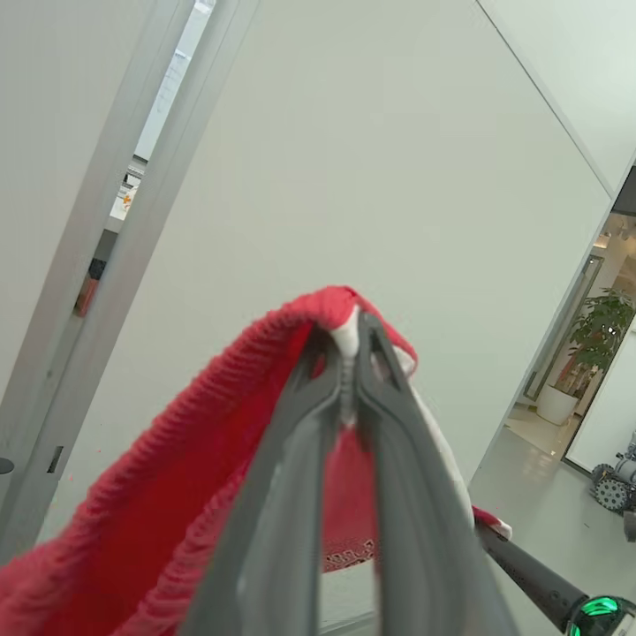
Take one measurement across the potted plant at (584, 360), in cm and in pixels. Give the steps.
True size ≈ 140.9 cm
Edges: (555, 423), (617, 291)
Size in the image = √((617 − 555)² + (423 − 291)²) = 146 px
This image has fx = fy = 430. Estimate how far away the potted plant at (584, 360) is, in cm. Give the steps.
Distance = focal length × true size / size in the image = 430 × 140.9 / 146 = 415.0 cm
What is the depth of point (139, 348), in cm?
47.4
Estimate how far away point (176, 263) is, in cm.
46.9
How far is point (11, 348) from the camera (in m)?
0.40
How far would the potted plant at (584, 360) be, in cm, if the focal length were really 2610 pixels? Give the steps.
Distance = focal length × true size / size in the image = 2610 × 140.9 / 146 = 2518.8 cm
